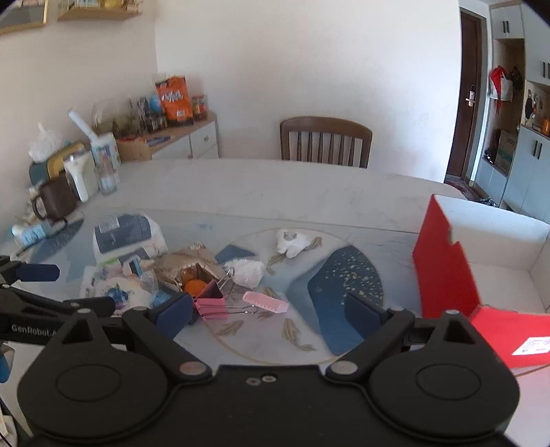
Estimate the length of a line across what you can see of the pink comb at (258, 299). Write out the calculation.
Real size ≈ 5.6 cm
Opposite edges: (243, 294), (287, 310)
Size in pixels = √((287 − 243)² + (310 − 294)²) = 47 px
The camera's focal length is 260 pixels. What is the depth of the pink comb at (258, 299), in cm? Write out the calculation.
Distance from the camera = focal length × real size / size in pixels = 260 × 5.6 / 47 = 31.0 cm
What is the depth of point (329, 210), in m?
0.480
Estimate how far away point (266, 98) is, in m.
1.131
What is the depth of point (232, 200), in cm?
52.5
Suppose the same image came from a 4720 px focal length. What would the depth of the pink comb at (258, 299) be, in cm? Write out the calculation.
Distance from the camera = focal length × real size / size in pixels = 4720 × 5.6 / 47 = 562.4 cm
